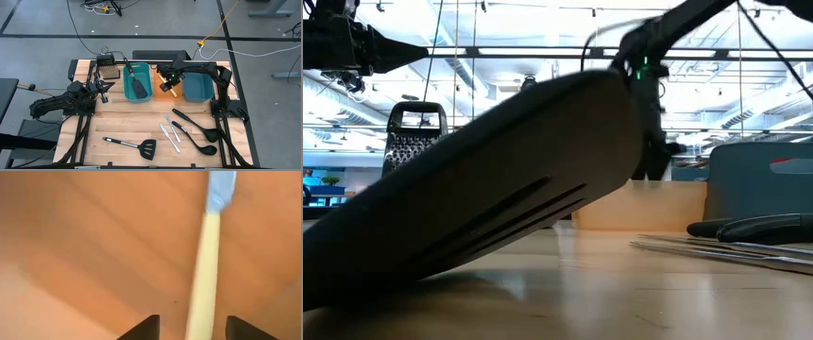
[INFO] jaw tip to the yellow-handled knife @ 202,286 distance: 0.052 m
